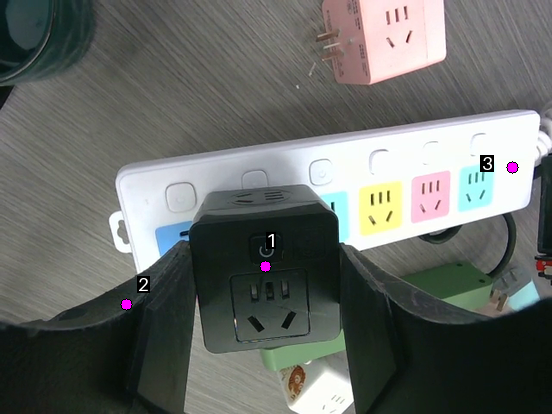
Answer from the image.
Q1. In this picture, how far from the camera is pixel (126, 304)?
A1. The depth at pixel (126, 304) is 8.0 cm.

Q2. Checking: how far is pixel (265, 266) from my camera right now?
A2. The range from the camera to pixel (265, 266) is 13.1 cm.

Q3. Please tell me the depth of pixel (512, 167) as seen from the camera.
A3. From the lens, pixel (512, 167) is about 24.2 cm away.

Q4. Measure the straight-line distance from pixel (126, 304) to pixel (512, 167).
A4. Straight-line distance, pixel (126, 304) to pixel (512, 167): 26.8 cm.

